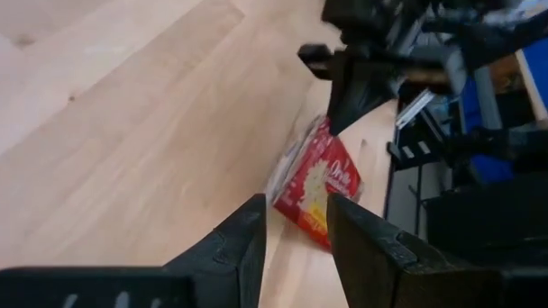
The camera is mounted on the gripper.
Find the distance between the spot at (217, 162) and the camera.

Approximately 298 mm.

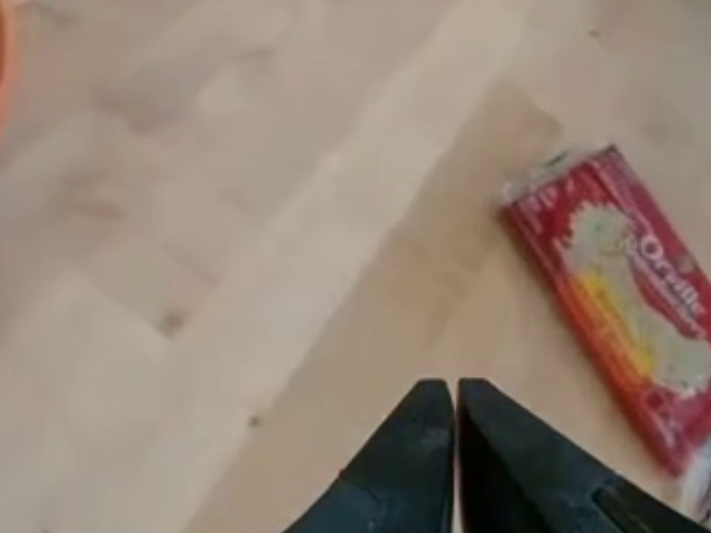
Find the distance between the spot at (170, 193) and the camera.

Approximately 319 mm.

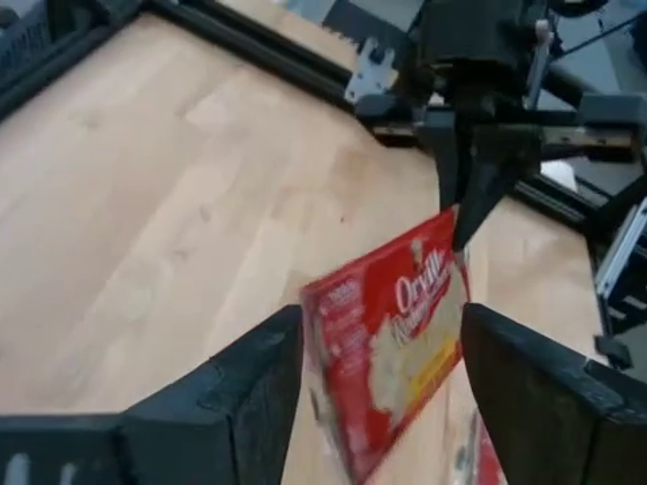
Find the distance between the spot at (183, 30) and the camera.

Approximately 579 mm.

